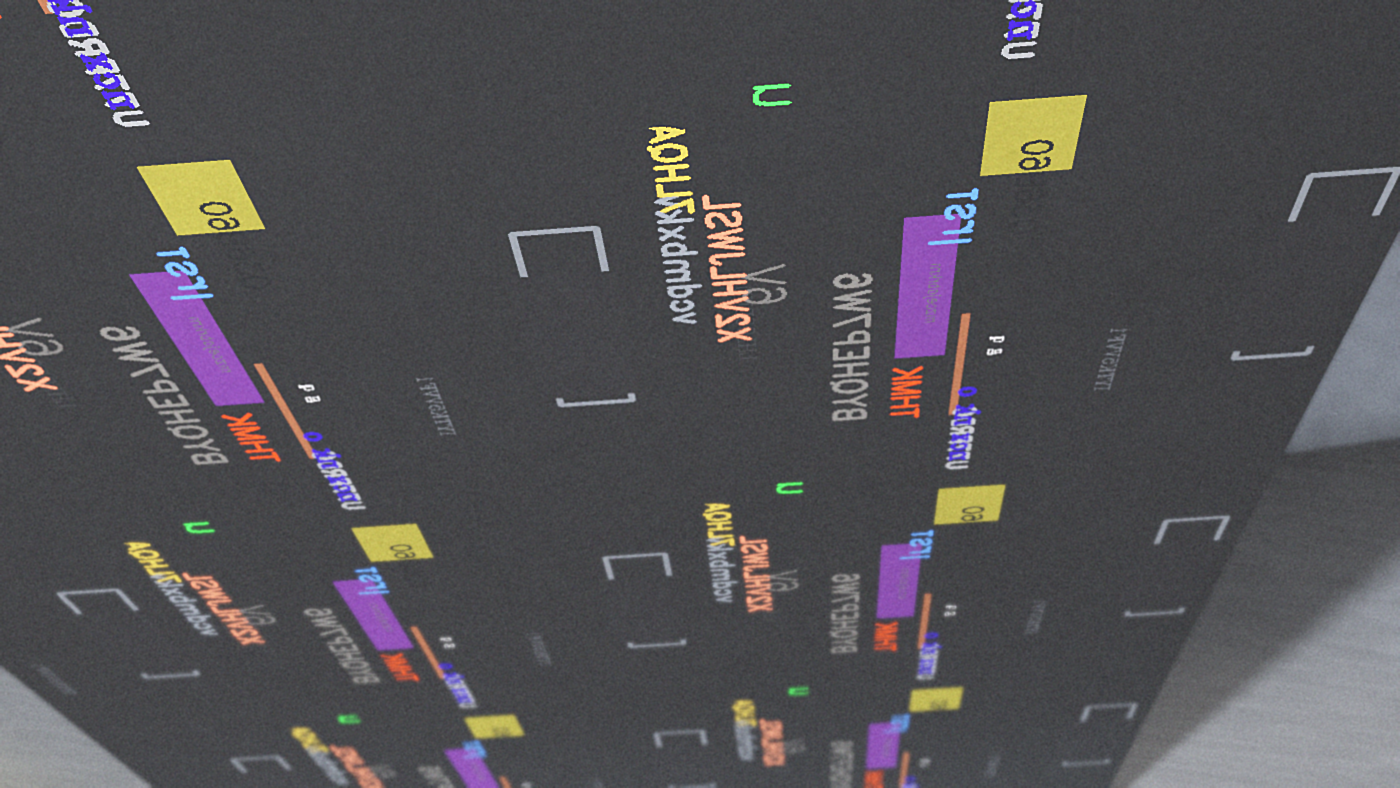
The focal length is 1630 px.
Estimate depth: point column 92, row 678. 25.5 centimetres
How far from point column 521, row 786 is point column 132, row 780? 10.7 centimetres
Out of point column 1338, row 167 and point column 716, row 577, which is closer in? point column 1338, row 167
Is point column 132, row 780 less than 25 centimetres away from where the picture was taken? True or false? false
